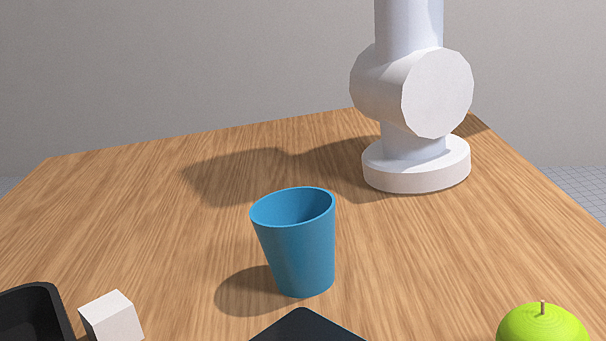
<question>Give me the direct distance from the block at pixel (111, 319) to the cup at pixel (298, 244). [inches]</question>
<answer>Approximately 6.7 inches.</answer>
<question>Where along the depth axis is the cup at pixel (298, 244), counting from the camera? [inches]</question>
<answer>Approximately 18.7 inches.</answer>
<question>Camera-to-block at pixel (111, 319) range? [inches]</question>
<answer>Approximately 18.3 inches.</answer>
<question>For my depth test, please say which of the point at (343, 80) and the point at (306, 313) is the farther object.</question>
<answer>The point at (343, 80).</answer>
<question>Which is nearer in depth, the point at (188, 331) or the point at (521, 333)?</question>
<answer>The point at (521, 333).</answer>
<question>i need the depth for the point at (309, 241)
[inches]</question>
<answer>Approximately 18.8 inches.</answer>
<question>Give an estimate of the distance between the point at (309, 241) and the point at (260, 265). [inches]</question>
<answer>Approximately 4.5 inches.</answer>
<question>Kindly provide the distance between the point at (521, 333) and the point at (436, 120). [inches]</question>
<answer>Approximately 13.0 inches.</answer>
